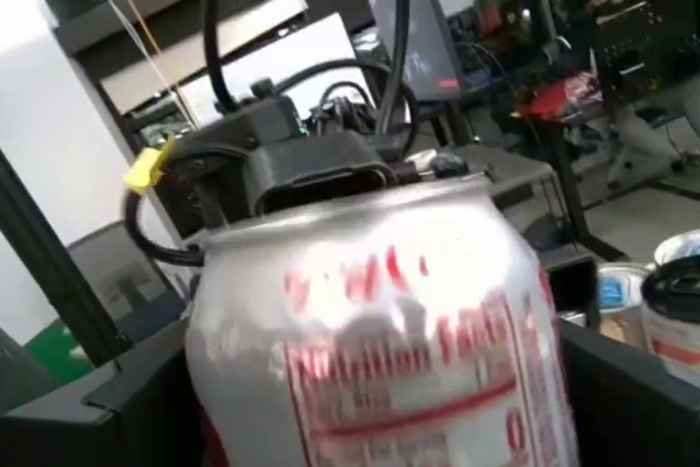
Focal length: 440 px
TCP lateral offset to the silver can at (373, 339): Left: 0.6cm
